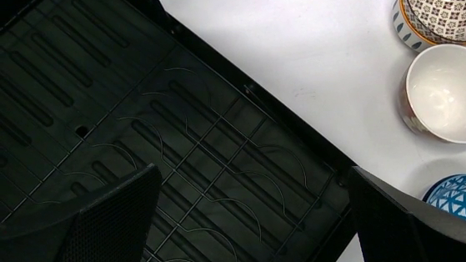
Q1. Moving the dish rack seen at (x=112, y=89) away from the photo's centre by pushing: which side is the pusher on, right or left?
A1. right

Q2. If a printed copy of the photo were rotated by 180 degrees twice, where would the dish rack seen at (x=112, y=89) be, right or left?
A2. left

